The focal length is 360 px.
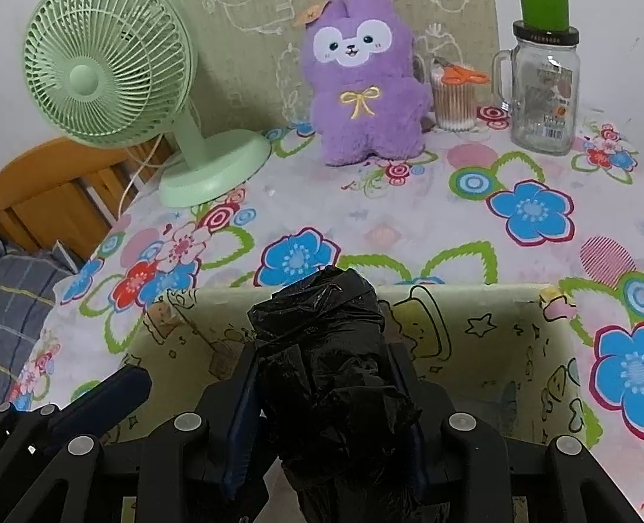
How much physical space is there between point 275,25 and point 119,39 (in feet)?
0.787

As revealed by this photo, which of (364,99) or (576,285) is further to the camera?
(364,99)

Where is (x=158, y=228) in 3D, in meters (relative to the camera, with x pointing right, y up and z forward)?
(-0.204, 0.041, 0.420)

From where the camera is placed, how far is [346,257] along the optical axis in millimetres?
304

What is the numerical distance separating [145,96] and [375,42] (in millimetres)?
248

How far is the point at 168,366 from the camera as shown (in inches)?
6.92

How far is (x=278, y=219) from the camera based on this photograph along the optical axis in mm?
367

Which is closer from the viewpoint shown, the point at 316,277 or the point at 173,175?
the point at 316,277

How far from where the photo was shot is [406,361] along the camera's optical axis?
0.097 meters

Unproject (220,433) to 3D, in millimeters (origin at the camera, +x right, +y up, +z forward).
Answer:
(-23, -39, 74)

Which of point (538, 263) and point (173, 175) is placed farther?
point (173, 175)

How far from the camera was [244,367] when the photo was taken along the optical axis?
10.0 centimetres

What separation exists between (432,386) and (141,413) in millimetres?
140

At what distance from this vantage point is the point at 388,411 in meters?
0.077

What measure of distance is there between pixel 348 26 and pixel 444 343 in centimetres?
36.1

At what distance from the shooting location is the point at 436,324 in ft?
0.479

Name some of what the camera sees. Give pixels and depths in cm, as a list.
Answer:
- crumpled black plastic bag (332,377): 9.0 cm
- floral worktop (385,223): 32.1 cm
- yellow cartoon-print fabric bin (551,329): 11.6 cm

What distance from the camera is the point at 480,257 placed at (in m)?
0.266
